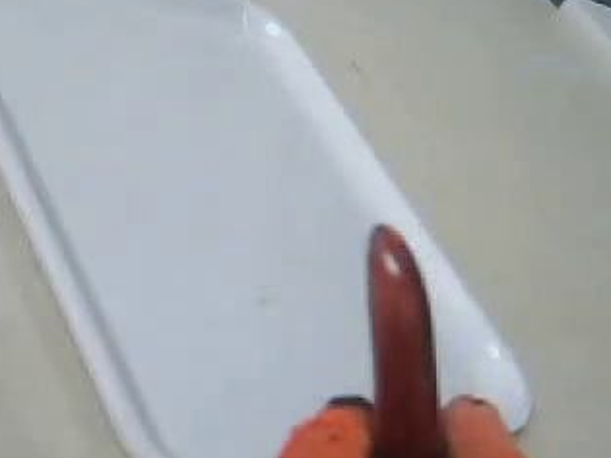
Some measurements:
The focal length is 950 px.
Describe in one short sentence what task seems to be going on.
A gripper with orange fingers is holding a dark red object over a white tray.
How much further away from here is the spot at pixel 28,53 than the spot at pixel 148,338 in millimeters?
67 mm
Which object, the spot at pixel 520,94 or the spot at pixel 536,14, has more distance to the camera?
the spot at pixel 536,14
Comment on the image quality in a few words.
Blurry and low resolution.
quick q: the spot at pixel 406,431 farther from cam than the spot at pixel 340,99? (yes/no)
no
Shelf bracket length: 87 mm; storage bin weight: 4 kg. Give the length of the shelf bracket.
87 mm
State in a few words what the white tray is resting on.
A beige surface.
